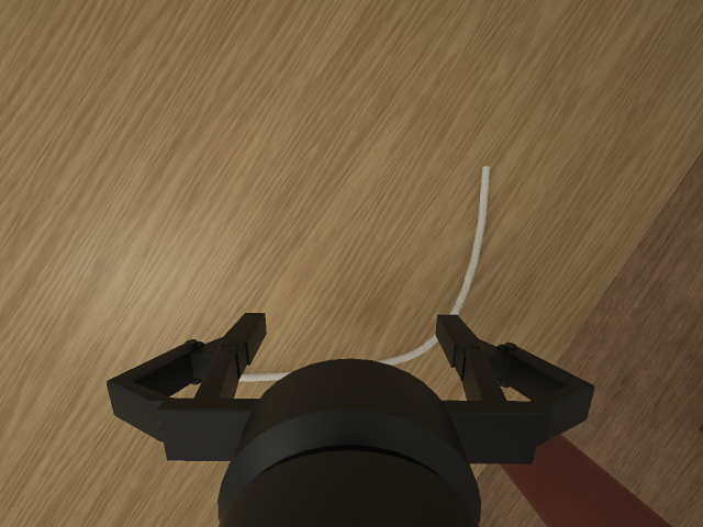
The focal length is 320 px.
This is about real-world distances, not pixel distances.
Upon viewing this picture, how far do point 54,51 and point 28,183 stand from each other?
0.289 feet

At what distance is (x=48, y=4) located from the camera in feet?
0.676

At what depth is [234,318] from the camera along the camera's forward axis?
233 millimetres

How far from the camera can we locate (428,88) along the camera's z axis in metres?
0.231

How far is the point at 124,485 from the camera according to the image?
236 millimetres

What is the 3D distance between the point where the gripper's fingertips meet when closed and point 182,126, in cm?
17.7

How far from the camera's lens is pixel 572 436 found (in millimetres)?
1019

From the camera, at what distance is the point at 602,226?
25.1cm

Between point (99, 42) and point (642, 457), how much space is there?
159.3 cm

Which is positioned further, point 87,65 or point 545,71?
point 545,71

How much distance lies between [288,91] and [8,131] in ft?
0.604

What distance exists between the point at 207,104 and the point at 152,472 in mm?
267

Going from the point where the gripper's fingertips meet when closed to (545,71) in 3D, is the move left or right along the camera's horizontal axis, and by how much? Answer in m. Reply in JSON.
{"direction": "right", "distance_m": 0.143}

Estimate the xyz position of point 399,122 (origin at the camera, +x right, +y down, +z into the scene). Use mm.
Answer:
(34, -101, 231)

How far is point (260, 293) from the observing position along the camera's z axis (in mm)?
233

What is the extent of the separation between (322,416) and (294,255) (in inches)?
6.84

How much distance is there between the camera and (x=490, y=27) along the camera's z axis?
231 mm

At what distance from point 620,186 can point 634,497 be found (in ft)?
0.980

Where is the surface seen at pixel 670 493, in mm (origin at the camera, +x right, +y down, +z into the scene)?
(1060, 765, 1068)

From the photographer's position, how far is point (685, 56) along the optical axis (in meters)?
0.245

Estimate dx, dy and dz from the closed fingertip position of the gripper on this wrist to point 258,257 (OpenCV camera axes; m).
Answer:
(-0.066, -0.036, 0.061)

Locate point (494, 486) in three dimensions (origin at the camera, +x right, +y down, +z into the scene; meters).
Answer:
(0.451, 0.703, 1.011)

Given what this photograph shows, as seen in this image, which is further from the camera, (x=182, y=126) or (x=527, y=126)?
(x=527, y=126)
